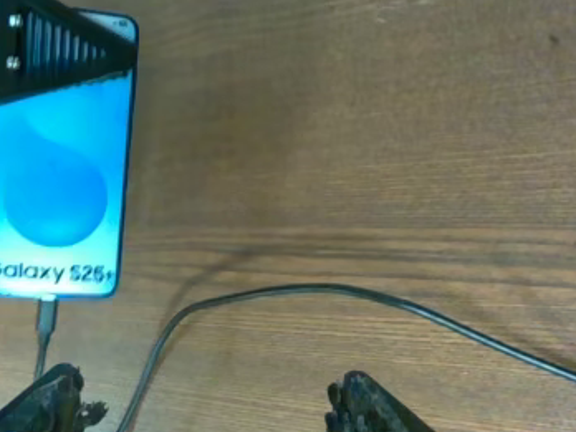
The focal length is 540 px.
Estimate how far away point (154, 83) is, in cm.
40.2
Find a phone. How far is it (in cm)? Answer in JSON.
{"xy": [58, 151], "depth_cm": 28.9}
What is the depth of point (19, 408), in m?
0.074
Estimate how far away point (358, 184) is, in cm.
31.4
